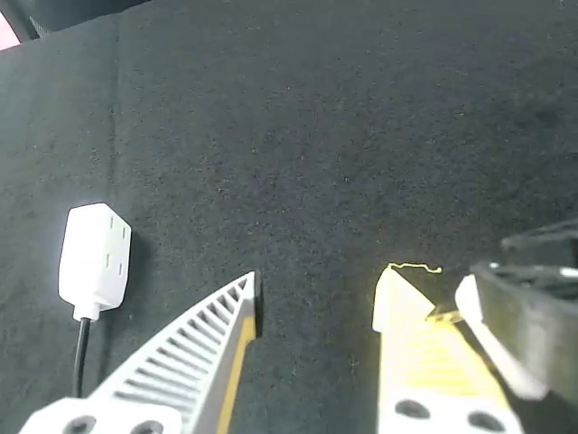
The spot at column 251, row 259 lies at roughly 21.4 cm from the camera.
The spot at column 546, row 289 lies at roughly 8.8 cm from the camera.
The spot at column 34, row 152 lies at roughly 29.4 cm from the camera.
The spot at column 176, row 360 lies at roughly 9.1 cm from the camera.
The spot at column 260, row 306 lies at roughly 12.1 cm from the camera.
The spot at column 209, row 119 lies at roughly 27.9 cm from the camera.
